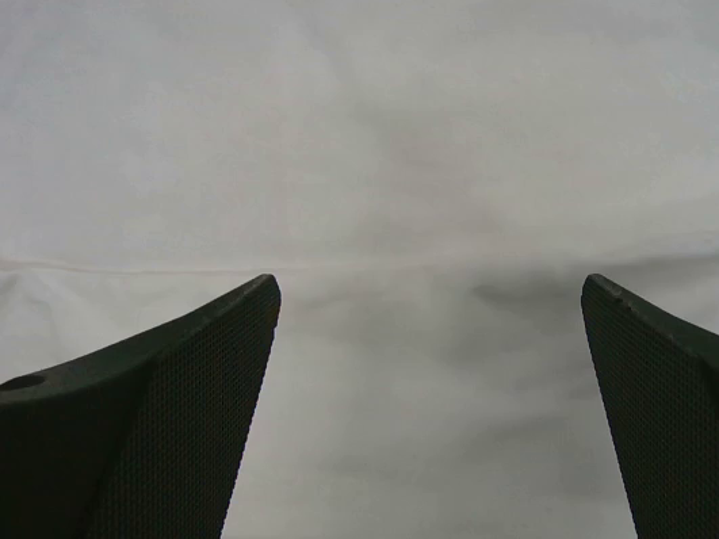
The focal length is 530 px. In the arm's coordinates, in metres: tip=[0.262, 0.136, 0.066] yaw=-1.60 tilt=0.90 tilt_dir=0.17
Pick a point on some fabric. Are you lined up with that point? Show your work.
Fabric: pixel (425, 106)
Going straight down, the gripper lands at: (467, 269)
Gap right in the picture ≈ -0.017 m
Gap up in the picture ≈ 0.064 m
Picture right, in the arm's axes = (cos(yaw), sin(yaw)) = (cos(-1.60), sin(-1.60)) = (-0.029, -1.000)
Picture up, in the arm's axes = (-sin(yaw), cos(yaw)) = (1.000, -0.029)
Move = gap right * picture right + gap up * picture up = -0.017 * (-0.029, -1.000) + 0.064 * (1.000, -0.029) = (0.064, 0.015) m
Goal = tip + move = (0.262, 0.136) + (0.064, 0.015) = (0.326, 0.151) m
Distance to move = sqrt(0.064^2 + 0.015^2) = 0.066 m
Lined up (within 0.02 m)? 0.066 >= 0.02, so no
